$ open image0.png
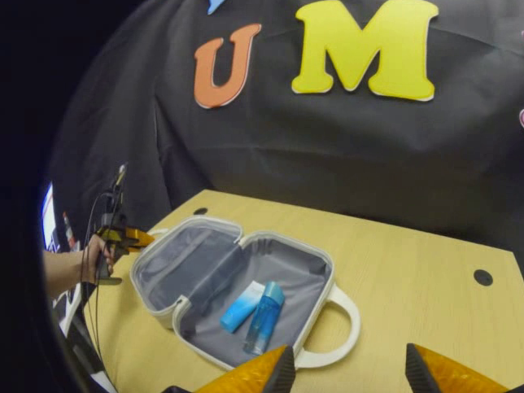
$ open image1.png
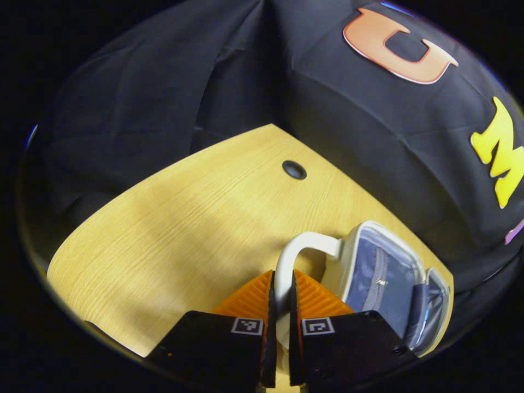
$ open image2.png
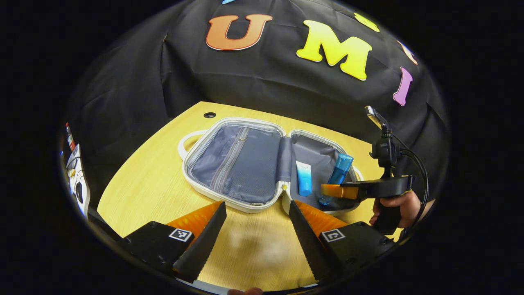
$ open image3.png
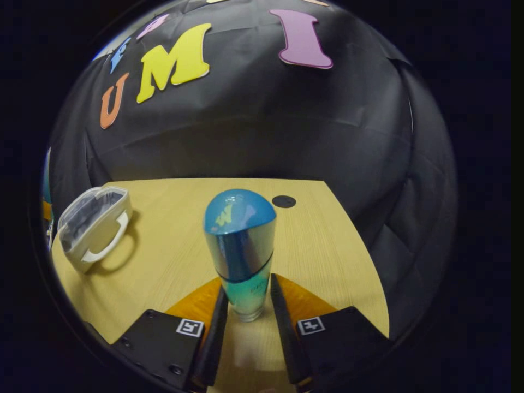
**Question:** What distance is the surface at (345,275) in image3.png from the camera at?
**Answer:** Close to 22.9cm.

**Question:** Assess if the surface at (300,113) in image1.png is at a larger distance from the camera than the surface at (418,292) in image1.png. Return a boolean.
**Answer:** True

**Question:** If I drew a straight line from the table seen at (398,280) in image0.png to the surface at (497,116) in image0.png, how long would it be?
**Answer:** I'd say 50.6cm.

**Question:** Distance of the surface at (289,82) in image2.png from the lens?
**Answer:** Maybe 48.0cm.

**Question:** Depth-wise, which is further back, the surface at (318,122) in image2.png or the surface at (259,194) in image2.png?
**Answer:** My answer is the surface at (318,122) in image2.png.

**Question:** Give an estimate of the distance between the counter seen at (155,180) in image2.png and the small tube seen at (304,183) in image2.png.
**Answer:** Best guess: 35.6cm.

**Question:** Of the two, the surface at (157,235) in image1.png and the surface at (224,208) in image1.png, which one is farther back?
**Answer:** The surface at (224,208) in image1.png is farther.

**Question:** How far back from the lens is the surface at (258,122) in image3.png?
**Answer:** The camera is 54.3cm from the surface at (258,122) in image3.png.

